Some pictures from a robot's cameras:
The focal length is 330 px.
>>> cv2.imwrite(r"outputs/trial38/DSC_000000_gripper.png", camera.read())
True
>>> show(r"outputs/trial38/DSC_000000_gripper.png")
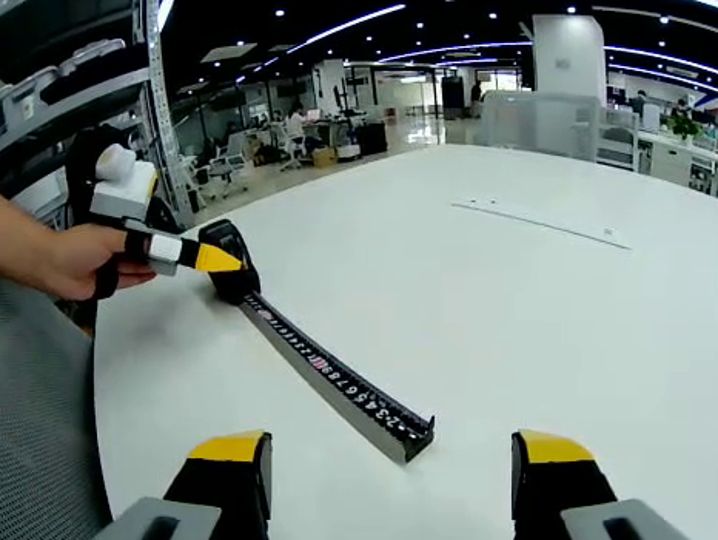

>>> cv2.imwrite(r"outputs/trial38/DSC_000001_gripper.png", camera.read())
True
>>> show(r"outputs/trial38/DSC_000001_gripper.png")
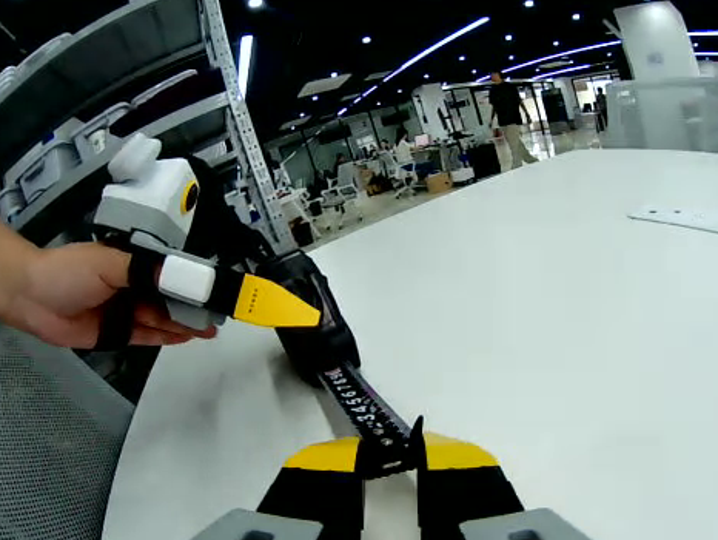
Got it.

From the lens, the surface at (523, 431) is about 0.4 ft away.
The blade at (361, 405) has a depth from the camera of 0.5 ft.
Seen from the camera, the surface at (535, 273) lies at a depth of 0.8 ft.
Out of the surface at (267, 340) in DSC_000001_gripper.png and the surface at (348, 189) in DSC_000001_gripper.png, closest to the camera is the surface at (267, 340) in DSC_000001_gripper.png.
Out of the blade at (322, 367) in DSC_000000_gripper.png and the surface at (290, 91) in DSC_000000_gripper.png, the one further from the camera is the surface at (290, 91) in DSC_000000_gripper.png.
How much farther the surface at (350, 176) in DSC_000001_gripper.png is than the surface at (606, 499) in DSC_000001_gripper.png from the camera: 16.0 ft.
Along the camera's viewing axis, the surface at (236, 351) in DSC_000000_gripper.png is 0.9 ft out.
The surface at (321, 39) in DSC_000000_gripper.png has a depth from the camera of 16.1 ft.
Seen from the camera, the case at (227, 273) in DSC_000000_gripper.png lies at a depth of 1.1 ft.
